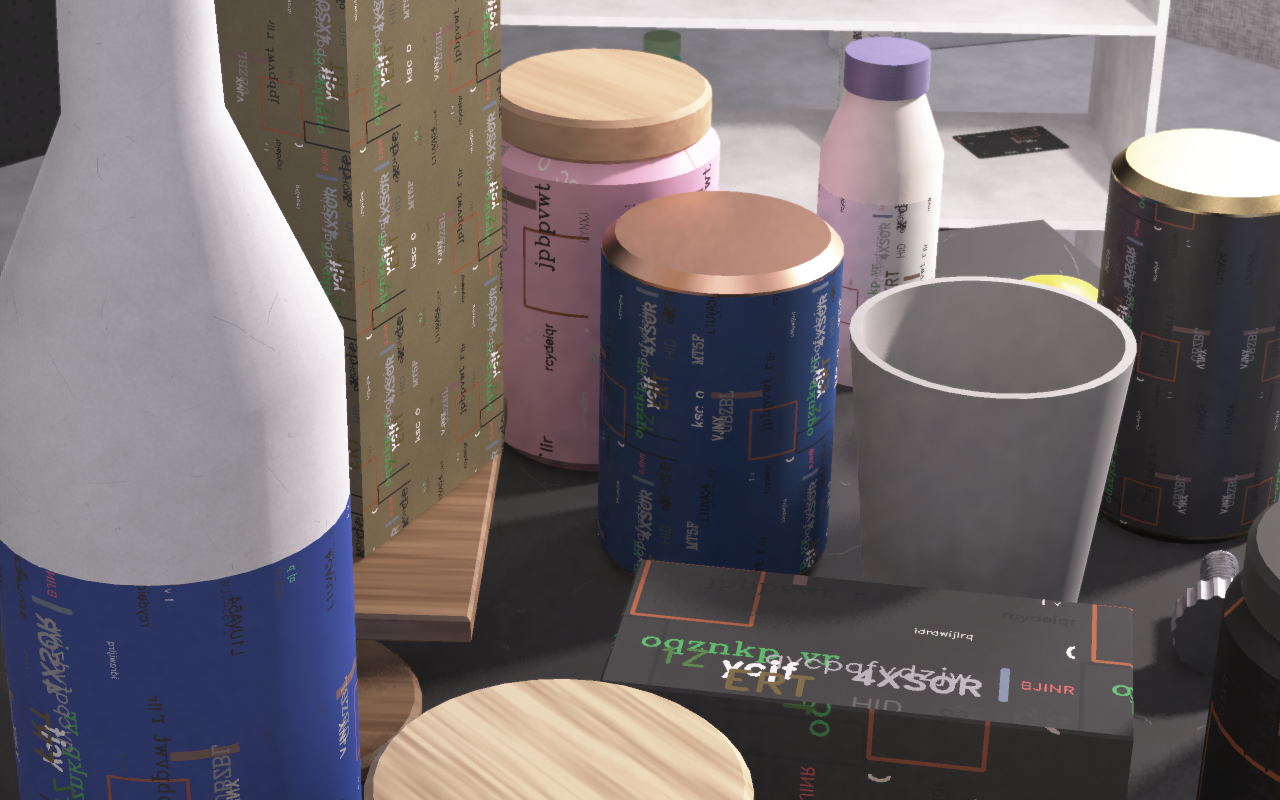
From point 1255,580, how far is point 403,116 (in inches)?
9.25

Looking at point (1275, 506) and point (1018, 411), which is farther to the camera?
point (1018, 411)

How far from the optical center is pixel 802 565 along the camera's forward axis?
813 millimetres

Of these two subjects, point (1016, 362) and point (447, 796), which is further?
point (1016, 362)

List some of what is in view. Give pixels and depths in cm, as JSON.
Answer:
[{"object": "cup", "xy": [984, 453], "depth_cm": 69.5}]

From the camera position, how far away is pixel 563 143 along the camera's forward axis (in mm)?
827

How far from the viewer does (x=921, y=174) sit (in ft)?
2.98

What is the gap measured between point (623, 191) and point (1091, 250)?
1461mm

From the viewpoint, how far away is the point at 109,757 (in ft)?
1.77

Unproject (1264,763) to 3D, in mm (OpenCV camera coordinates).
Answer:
(146, 85, 607)

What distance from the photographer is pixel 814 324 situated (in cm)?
77.5

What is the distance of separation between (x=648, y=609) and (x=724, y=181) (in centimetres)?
145.8

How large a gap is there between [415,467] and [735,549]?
0.14 metres

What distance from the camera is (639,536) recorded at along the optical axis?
2.638 ft

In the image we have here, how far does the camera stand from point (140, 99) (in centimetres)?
49.7

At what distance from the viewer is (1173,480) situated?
0.83m

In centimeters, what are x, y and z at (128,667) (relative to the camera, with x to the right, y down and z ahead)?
(-10.5, 5.5, 52.9)

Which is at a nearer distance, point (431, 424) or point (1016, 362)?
point (431, 424)
